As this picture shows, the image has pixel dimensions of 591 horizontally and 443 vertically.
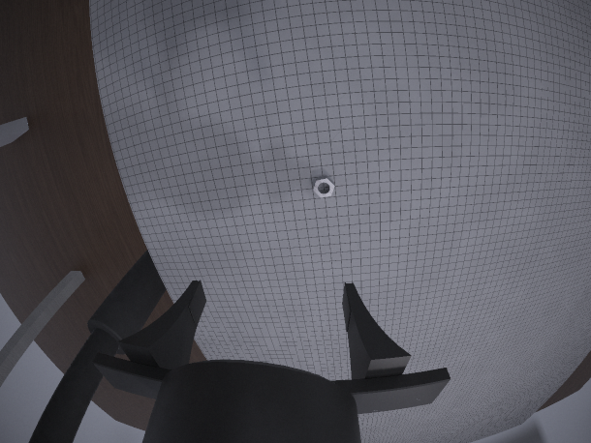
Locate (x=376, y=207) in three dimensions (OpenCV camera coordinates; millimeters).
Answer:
(73, -13, 239)

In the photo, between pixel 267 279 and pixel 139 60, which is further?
pixel 267 279

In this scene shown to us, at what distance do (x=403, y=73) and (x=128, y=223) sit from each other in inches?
59.18

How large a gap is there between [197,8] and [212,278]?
0.892 ft

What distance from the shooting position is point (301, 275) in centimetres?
28.1

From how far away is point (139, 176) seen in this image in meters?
0.24

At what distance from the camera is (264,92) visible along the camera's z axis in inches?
7.95

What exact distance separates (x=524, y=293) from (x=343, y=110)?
34.1 cm

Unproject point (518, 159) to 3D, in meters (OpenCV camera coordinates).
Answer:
(0.217, -0.062, 0.200)

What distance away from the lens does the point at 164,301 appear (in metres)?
1.55

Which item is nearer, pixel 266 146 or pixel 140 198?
pixel 266 146

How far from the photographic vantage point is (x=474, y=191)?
8.70 inches

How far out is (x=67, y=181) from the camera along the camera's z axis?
121.7 centimetres

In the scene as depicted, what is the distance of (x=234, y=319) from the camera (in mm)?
325

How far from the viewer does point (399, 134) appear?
20.7 centimetres

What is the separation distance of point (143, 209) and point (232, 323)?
0.18 m

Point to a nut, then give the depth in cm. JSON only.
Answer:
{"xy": [326, 191], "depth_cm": 23.2}

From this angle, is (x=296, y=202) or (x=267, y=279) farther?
(x=267, y=279)
